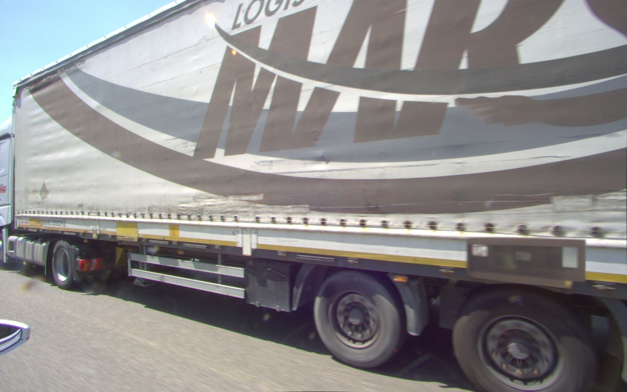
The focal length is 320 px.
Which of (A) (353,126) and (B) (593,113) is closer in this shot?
(B) (593,113)

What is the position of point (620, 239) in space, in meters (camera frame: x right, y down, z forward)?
(1.89, 0.22, 1.98)

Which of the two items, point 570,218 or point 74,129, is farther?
point 74,129

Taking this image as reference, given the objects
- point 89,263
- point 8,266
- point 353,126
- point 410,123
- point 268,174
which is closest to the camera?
point 410,123

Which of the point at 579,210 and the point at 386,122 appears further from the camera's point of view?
the point at 386,122

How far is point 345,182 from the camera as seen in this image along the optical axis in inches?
115

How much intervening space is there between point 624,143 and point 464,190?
3.05 feet

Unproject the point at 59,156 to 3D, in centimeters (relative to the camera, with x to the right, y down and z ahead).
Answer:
(-467, -80, 589)

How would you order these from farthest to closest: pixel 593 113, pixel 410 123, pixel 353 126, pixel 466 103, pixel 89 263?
1. pixel 89 263
2. pixel 353 126
3. pixel 410 123
4. pixel 466 103
5. pixel 593 113

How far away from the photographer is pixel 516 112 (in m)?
2.24

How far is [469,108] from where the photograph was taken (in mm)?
2390

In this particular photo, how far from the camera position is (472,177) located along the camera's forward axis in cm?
240

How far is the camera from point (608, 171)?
2.00 metres

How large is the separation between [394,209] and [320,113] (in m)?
1.12

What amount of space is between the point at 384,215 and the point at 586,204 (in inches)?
52.2

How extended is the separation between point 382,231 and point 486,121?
3.70 ft

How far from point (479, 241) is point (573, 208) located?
0.59m

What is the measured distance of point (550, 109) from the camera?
7.02ft

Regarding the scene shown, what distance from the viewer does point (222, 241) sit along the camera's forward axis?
3739 millimetres

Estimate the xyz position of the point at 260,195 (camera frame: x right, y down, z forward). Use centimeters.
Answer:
(-56, -6, 339)

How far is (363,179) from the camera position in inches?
111

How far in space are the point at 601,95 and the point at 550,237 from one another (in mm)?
913

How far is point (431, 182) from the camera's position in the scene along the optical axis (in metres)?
2.53
